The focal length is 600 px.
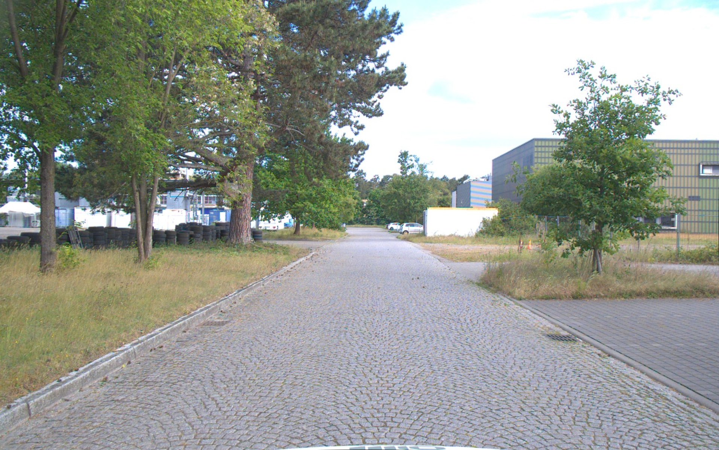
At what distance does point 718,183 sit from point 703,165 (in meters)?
2.40

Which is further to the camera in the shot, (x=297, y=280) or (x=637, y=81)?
(x=297, y=280)

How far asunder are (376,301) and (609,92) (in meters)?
7.73

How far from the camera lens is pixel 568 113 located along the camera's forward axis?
51.6 ft

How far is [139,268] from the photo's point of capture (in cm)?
1449

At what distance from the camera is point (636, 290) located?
45.0 ft

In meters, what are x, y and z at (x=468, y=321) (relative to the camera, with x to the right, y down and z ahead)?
(1.74, 1.61, 10.19)

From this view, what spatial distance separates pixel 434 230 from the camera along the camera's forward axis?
52.5 meters

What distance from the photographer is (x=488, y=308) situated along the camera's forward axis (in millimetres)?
12051

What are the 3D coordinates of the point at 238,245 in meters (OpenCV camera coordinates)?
(-5.75, 1.03, 27.46)

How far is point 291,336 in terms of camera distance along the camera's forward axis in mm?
8645

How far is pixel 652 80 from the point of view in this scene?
14.5 m

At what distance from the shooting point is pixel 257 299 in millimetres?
13380

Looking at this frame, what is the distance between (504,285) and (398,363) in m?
8.85

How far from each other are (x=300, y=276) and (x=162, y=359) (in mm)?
11273

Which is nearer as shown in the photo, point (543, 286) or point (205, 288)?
point (205, 288)

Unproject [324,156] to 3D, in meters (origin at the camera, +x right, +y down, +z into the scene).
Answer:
(-2.19, -3.34, 32.76)

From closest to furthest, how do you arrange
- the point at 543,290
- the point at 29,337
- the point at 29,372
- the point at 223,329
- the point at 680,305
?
the point at 29,372 < the point at 29,337 < the point at 223,329 < the point at 680,305 < the point at 543,290

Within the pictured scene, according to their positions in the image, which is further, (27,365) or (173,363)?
(173,363)

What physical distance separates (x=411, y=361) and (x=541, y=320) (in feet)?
15.4

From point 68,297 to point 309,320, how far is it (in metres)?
3.89

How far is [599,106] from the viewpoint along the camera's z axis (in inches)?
596

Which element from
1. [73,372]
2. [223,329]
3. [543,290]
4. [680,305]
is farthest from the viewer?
[543,290]
